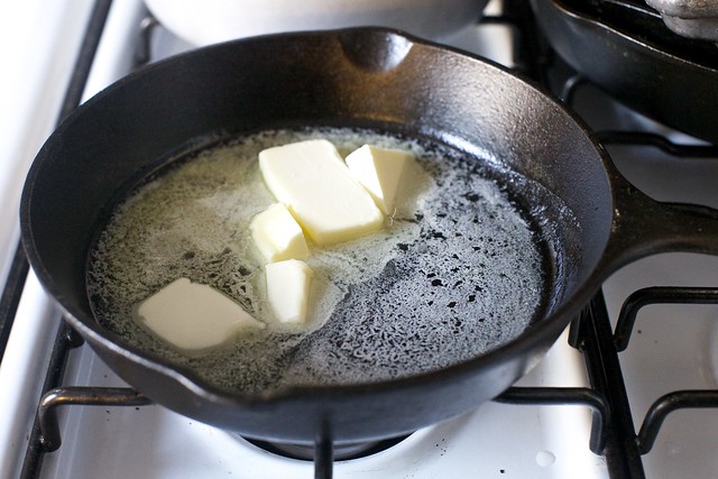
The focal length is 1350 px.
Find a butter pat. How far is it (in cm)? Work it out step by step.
Pixel: (193, 315)
Edge pixels: (137, 309), (264, 324)
Size in pixels = √((264 - 137)² + (324 - 309)²) = 128 px
Physical size ≈ 5.6 cm
Depth = focal length · physical size / size in pixels = 1350 · 5.6 / 128 = 59.1 cm
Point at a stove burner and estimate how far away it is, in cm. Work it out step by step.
Pixel: (337, 449)
Edge pixels: (245, 440), (406, 435)
Size in pixels = √((406 - 245)² + (440 - 435)²) = 161 px
Physical size ≈ 6.8 cm
Depth = focal length · physical size / size in pixels = 1350 · 6.8 / 161 = 57.0 cm
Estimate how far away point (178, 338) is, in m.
0.583
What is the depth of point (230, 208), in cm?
66.1
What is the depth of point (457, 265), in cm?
62.5
